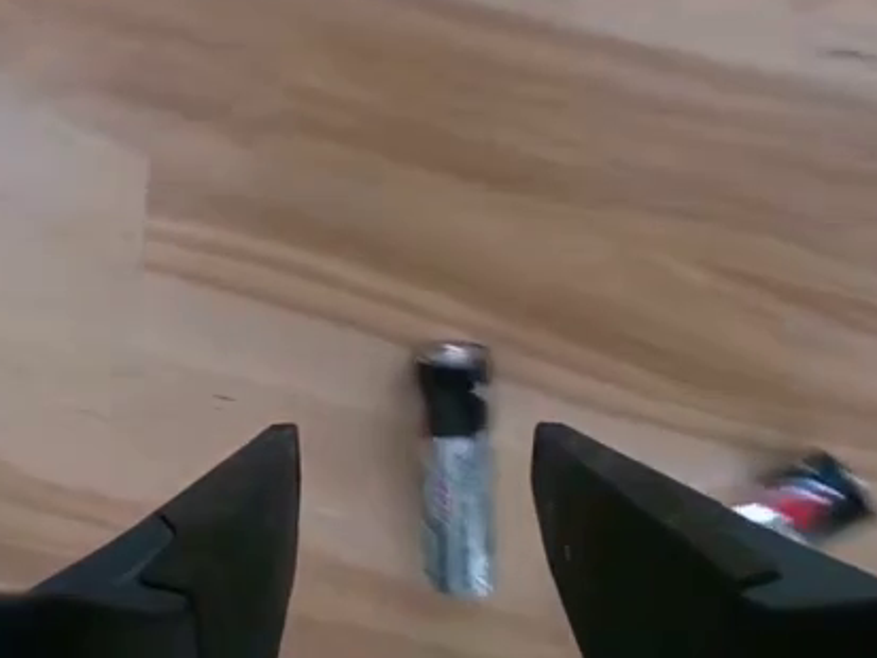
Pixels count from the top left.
Along where the gripper points, the separation between its tips and the silvery battery near (449, 364) is 2.0 cm.
Lining my fingers up with the silvery battery near (449, 364) takes a sideways move of 0.5 cm right.
On the wrist cam picture, the silvery battery near (449, 364) is away from where the fingers aim, vertically, by 0.6 cm up.
